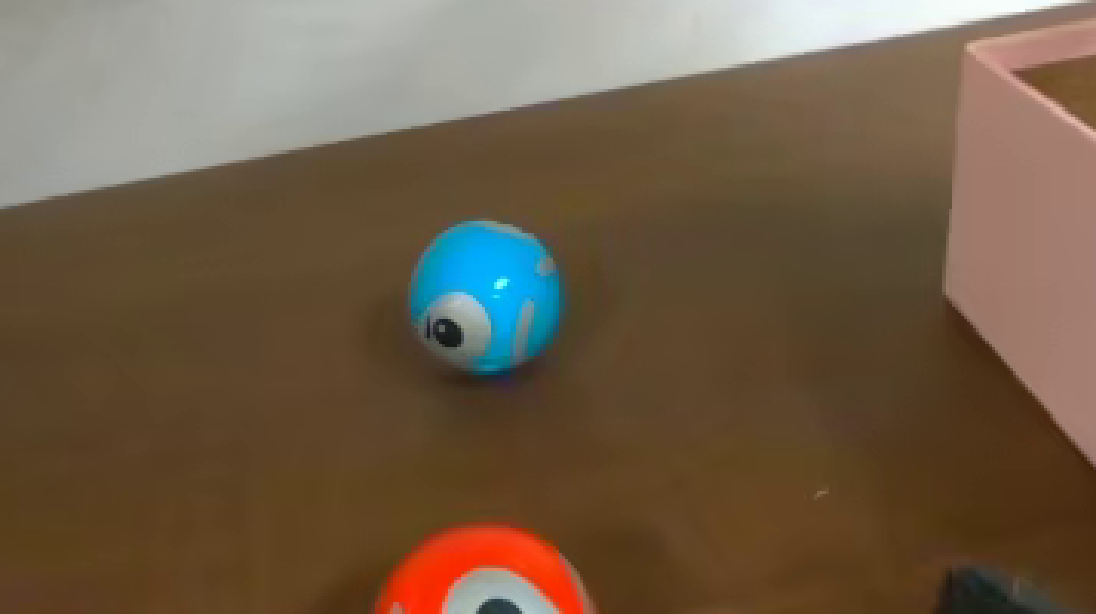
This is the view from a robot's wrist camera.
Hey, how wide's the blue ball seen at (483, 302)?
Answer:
5.7 cm
